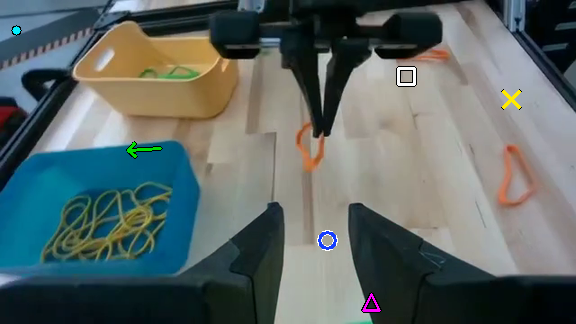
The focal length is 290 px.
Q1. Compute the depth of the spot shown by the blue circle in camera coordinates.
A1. It's roughly 11.5 inches from the lens.

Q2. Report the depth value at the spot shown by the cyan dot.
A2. The depth is 102.7 inches.

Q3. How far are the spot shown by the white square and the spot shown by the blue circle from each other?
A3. Straight line: 10.7 inches.

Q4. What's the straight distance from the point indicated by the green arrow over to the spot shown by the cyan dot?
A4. Roughly 136.2 inches in a straight line.

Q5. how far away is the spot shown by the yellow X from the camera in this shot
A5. Close to 14.6 inches.

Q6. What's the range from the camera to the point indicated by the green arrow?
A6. 12.3 inches, roughly.

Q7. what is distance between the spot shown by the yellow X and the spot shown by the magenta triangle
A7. Around 16.0 inches.

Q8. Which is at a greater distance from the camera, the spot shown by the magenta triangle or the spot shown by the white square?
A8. I'd go with the spot shown by the white square.

